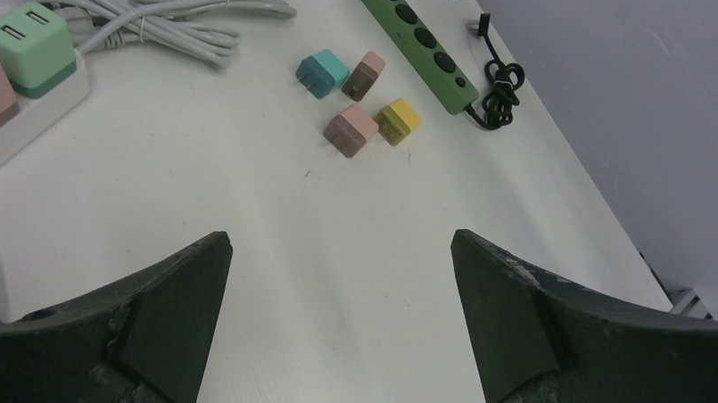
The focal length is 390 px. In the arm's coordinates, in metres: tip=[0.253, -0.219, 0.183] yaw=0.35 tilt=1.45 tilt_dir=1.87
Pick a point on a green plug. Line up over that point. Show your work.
Green plug: pixel (26, 37)
Going straight down, the gripper lands at: (239, 329)
Gap right in the picture ≈ -0.166 m
Gap up in the picture ≈ 0.135 m
Picture right, in the arm's axes = (cos(yaw), sin(yaw)) = (cos(0.35), sin(0.35)) = (0.939, 0.343)
Picture up, in the arm's axes = (-sin(yaw), cos(yaw)) = (-0.343, 0.939)
Move = gap right × picture right + gap up × picture up = -0.166 × (0.939, 0.343) + 0.135 × (-0.343, 0.939) = (-0.202, 0.070) m
Target = tip + move = (0.253, -0.219) + (-0.202, 0.070) = (0.051, -0.149) m
Length of the move = √((-0.202)² + 0.070²) = 0.214 m
Already lined up (within 0.02 m)? 0.214 ≥ 0.02, so no
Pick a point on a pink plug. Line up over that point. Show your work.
Pink plug: pixel (351, 128)
Going straight down, the gripper lands at: (239, 329)
Gap right in the picture ≈ 0.078 m
Gap up in the picture ≈ 0.197 m
Picture right, in the arm's axes = (cos(yaw), sin(yaw)) = (cos(0.35), sin(0.35)) = (0.939, 0.343)
Picture up, in the arm's axes = (-sin(yaw), cos(yaw)) = (-0.343, 0.939)
Move = gap right × picture right + gap up × picture up = 0.078 × (0.939, 0.343) + 0.197 × (-0.343, 0.939) = (0.006, 0.212) m
Target = tip + move = (0.253, -0.219) + (0.006, 0.212) = (0.259, -0.007) m
Length of the move = √(0.006² + 0.212²) = 0.212 m
Already lined up (within 0.02 m)? 0.212 ≥ 0.02, so no
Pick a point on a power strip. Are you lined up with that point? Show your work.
Power strip: pixel (41, 111)
Going straight down, the gripper lands at: (239, 329)
Gap right in the picture ≈ -0.163 m
Gap up in the picture ≈ 0.125 m
Picture right, in the arm's axes = (cos(yaw), sin(yaw)) = (cos(0.35), sin(0.35)) = (0.939, 0.343)
Picture up, in the arm's axes = (-sin(yaw), cos(yaw)) = (-0.343, 0.939)
Move = gap right × picture right + gap up × picture up = -0.163 × (0.939, 0.343) + 0.125 × (-0.343, 0.939) = (-0.196, 0.061) m
Target = tip + move = (0.253, -0.219) + (-0.196, 0.061) = (0.057, -0.158) m
Length of the move = √((-0.196)² + 0.061²) = 0.205 m
Lined up (within 0.02 m)? 0.205 ≥ 0.02, so no
